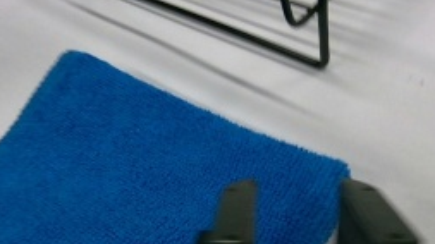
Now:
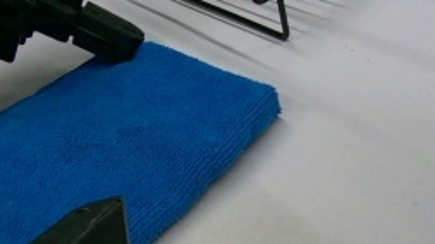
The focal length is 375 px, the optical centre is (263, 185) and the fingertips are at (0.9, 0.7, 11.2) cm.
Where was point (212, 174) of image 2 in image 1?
out of view
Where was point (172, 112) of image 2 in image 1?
[189, 206]
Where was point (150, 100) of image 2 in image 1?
[148, 182]
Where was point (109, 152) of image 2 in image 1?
out of view
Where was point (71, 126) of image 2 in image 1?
[29, 241]
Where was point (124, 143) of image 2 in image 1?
out of view
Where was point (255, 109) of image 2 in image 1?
[327, 204]
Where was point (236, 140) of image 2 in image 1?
out of view
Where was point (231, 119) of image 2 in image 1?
[291, 223]
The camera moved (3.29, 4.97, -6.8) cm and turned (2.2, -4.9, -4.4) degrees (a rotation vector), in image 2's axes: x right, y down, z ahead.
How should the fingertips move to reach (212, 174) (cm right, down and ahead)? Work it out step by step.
Match in image 1: out of view, so can't triangulate
Depth ~ 18.2 cm
Right of the camera = (x - centre x) * depth / focal length = (212 - 263) * 18.2 / 375 = -2.5 cm
Down from the camera = (y - centre y) * depth / focal length = (174 - 185) * 18.2 / 375 = -0.5 cm
From the fingertips = (right, down, depth) - fingertips = (-2.5, -0.5, 18.2) - (0.9, 0.7, 11.2) = (-3.4, -1.2, 7.0) cm
If I closed now, would that point be between the fingertips? no
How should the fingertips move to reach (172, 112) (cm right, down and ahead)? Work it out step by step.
Match in image 1: (189, 206)
Lens distortion: small
Corrected for the turn = (189, 206) rotated by (-2.2, 4.9, 4.4) degrees = (220, 216)
Shift in y = 216 - 112 = 104 px
Pixels from centre = 216 - 185 = 31 px
Depth = (focal length * move down - pixels from centre * move ahead) / shift = (375 * 4.97 - 31 * (-6.8)) / 104 = (1863.75 - (-210.8)) / 104 = 2074.55 / 104 = 19.9 cm
Right of the camera = (x - centre x) * depth / focal length = (172 - 263) * 19.9 / 375 = -4.8 cm
Down from the camera = (y - centre y) * depth / focal length = (112 - 185) * 19.9 / 375 = -3.9 cm
From the fingertips = (right, down, depth) - fingertips = (-4.8, -3.9, 19.9) - (0.9, 0.7, 11.2) = (-5.7, -4.6, 8.7) cm
If I closed now, would that point be between the fingertips? no
